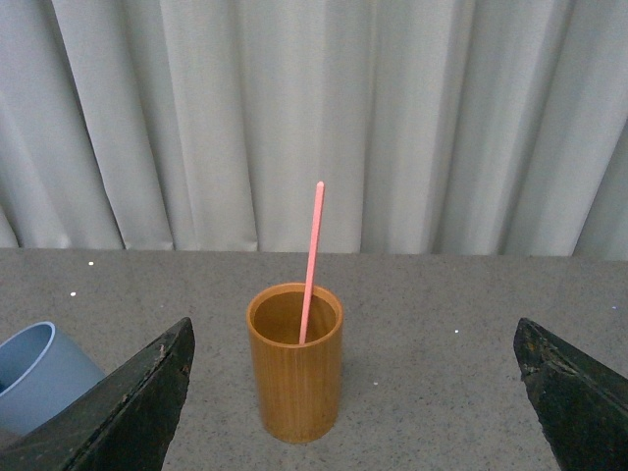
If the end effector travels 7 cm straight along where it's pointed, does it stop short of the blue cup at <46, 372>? Yes.
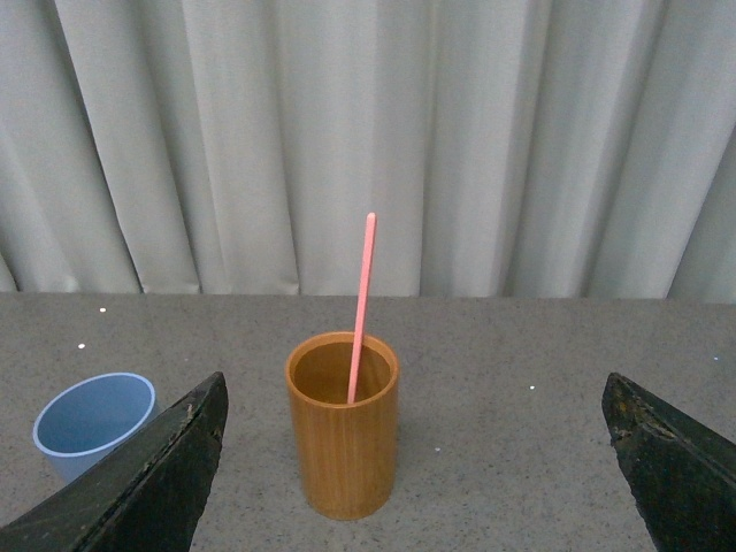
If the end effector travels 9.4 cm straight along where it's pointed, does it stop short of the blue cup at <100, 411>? Yes.
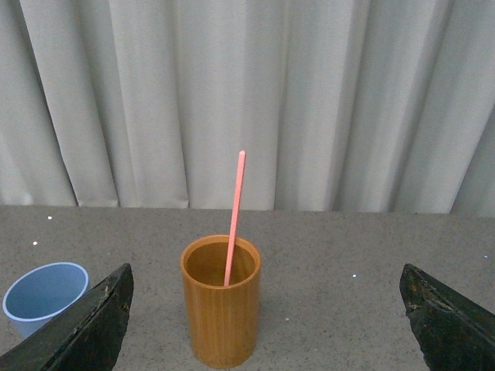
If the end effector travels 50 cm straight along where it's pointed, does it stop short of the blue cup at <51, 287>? No.
